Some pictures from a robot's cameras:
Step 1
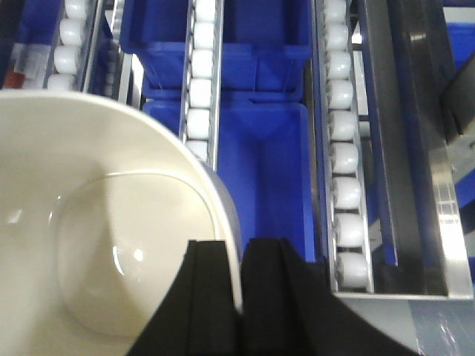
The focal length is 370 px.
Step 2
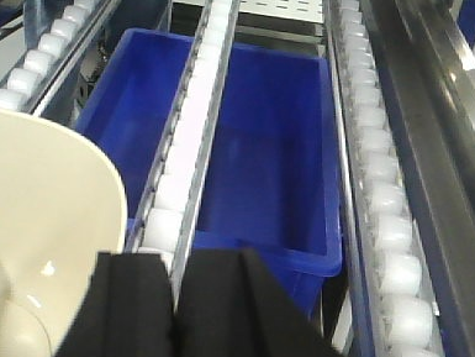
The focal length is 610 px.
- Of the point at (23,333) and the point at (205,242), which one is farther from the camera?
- The point at (205,242), it's more distant.
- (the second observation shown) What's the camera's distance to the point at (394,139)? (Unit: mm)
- Approximately 549 millimeters.
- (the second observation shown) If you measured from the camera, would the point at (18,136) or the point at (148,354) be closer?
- The nearer one is the point at (148,354).
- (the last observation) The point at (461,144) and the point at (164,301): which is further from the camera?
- The point at (461,144).
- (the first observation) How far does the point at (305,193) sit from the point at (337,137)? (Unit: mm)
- About 379 millimeters, straight-line.
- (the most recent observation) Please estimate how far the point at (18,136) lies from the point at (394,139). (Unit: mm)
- ~364 millimeters
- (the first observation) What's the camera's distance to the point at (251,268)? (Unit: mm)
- Depth: 101 millimeters.
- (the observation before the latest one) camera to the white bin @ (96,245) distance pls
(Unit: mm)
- The camera is 183 millimeters from the white bin @ (96,245).
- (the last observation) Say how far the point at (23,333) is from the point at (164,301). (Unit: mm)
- Approximately 231 millimeters.
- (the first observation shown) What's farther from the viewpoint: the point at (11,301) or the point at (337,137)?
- The point at (337,137) is more distant.
